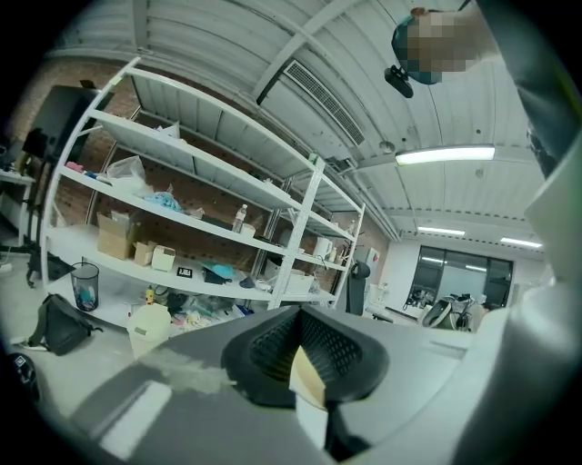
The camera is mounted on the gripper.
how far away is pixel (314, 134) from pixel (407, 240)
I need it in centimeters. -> 476.5cm.
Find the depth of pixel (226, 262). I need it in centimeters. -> 142.3cm.
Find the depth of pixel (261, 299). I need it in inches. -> 41.0in.
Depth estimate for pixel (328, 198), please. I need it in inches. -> 68.4in.
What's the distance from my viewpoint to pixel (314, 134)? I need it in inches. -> 59.9in.
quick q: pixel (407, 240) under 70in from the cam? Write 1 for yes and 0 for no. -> 0
